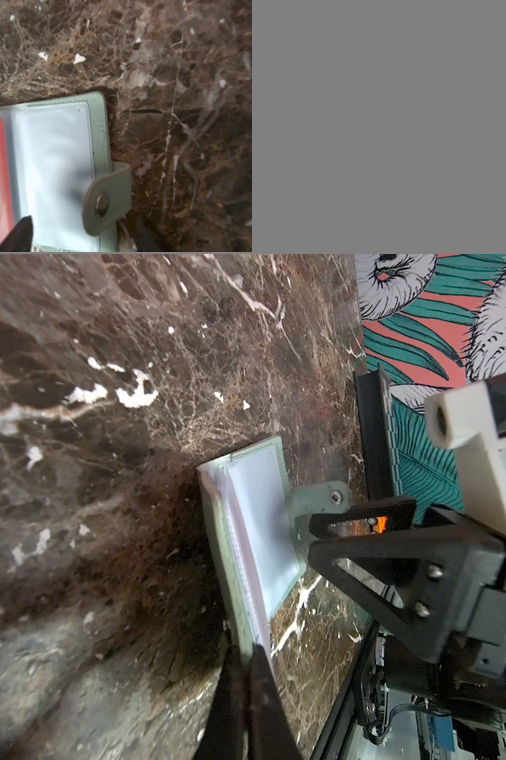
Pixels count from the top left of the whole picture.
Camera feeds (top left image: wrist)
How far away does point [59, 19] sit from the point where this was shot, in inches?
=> 4.4 inches
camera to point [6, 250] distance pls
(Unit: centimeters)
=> 5.7 centimeters
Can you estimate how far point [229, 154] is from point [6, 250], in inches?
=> 4.5 inches
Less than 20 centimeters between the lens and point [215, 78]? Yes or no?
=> Yes
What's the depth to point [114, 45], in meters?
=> 0.109 meters
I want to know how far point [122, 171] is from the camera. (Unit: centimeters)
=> 9.4 centimeters
